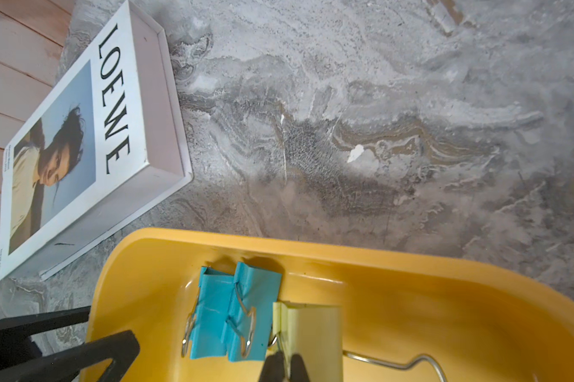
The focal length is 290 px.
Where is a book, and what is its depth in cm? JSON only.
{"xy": [96, 157], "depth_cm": 25.2}
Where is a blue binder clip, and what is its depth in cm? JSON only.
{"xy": [230, 317], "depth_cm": 17.9}
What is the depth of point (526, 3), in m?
0.14
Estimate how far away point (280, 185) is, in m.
0.20
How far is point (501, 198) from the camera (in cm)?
13.8
